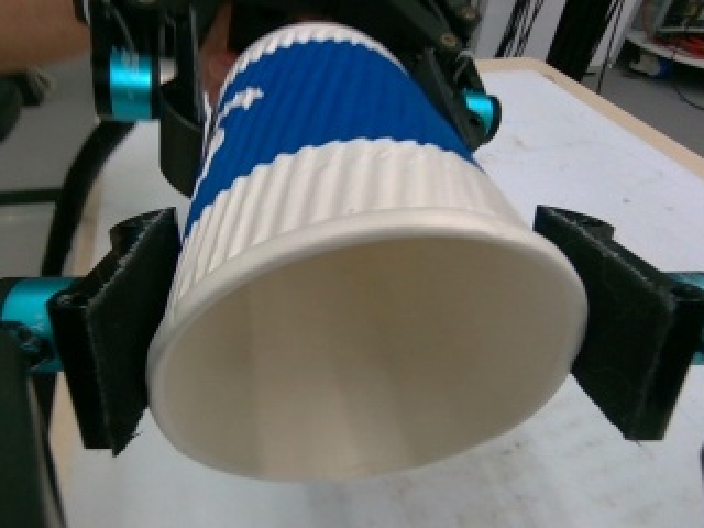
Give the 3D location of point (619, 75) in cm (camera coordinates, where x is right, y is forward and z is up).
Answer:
(131.2, 244.7, 92.9)

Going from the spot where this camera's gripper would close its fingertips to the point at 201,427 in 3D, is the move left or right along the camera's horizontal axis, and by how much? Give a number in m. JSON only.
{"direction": "left", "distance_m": 0.027}

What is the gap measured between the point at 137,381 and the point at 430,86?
107 millimetres

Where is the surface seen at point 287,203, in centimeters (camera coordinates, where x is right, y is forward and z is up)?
(-0.9, 6.6, 0.8)

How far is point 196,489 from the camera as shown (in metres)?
0.205

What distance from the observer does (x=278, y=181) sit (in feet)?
0.233

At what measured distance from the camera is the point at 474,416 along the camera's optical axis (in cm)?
9.6

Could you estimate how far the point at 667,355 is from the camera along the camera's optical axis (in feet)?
0.249

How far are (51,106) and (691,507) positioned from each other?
7.658ft

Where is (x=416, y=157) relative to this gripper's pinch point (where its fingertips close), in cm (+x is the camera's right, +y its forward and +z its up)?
(1.0, -3.7, 2.3)

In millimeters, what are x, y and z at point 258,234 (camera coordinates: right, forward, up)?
(-13, 64, 4)

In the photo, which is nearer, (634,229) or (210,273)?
(210,273)

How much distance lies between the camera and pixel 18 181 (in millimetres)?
1514

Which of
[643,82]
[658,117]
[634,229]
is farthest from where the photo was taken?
[643,82]

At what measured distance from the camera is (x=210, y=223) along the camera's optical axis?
0.075m

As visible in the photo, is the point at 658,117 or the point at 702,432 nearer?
the point at 702,432

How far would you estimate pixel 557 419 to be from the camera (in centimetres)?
24.9

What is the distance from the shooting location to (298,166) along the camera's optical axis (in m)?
0.073

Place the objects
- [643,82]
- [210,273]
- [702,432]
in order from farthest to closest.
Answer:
[643,82]
[702,432]
[210,273]

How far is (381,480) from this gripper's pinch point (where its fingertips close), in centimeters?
13.8

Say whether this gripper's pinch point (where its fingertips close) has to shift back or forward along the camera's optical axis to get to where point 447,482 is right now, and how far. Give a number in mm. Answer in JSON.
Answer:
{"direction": "forward", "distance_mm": 106}

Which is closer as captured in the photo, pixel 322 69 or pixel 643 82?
pixel 322 69

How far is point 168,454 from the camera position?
8.46 inches

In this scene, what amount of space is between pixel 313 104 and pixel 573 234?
57mm

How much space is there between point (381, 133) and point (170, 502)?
19.2 cm

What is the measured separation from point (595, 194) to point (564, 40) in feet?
3.553
